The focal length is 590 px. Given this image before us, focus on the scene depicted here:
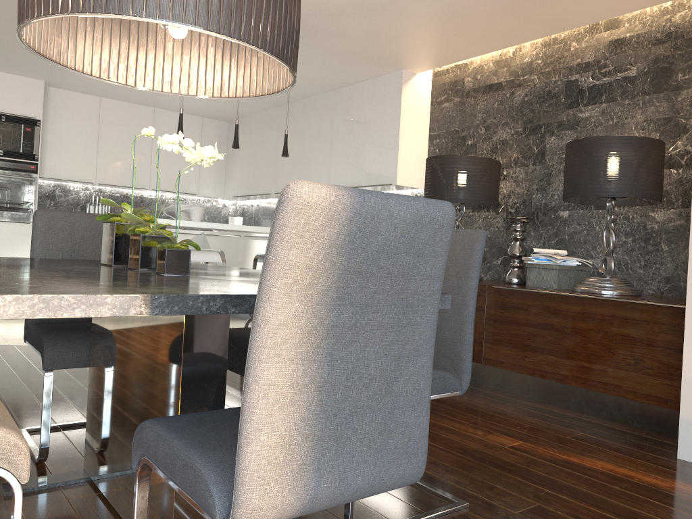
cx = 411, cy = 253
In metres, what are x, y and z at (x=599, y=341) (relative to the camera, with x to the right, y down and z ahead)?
(1.05, 0.49, 3.33)

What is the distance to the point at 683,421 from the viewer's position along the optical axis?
106 inches

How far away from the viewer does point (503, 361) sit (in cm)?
384

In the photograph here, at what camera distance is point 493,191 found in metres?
4.53

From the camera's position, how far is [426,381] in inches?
45.5

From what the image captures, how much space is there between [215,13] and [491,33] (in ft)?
10.3

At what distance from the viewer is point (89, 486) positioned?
6.69 feet

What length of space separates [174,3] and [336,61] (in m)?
3.80

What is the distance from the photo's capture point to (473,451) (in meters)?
2.64

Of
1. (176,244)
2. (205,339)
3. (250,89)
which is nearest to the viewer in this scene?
(205,339)

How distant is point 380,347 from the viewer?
41.8 inches

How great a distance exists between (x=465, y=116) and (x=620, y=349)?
2.67m

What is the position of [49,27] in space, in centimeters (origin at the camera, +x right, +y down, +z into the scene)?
(-98, -62, 162)

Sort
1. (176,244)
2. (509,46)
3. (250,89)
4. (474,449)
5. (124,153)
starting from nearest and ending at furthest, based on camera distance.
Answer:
(176,244) → (250,89) → (474,449) → (509,46) → (124,153)

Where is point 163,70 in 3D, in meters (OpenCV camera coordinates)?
(-0.82, -0.61, 1.97)

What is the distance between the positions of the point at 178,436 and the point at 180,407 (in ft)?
1.27

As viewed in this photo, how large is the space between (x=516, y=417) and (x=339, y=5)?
2.87m

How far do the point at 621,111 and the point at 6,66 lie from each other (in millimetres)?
5875

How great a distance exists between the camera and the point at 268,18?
170cm

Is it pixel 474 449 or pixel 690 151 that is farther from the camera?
pixel 690 151

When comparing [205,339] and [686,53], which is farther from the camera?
[686,53]

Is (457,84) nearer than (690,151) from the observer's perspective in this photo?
No

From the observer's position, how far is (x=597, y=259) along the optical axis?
4149 mm
